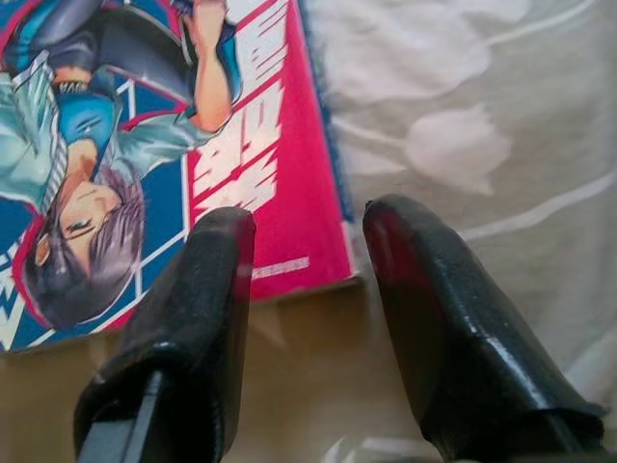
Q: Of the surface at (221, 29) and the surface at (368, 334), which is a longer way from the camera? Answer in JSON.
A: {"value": "surface at (221, 29)"}
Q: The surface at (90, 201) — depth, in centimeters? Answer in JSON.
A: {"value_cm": 13.4}
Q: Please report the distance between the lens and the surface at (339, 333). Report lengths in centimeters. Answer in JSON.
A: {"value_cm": 11.0}
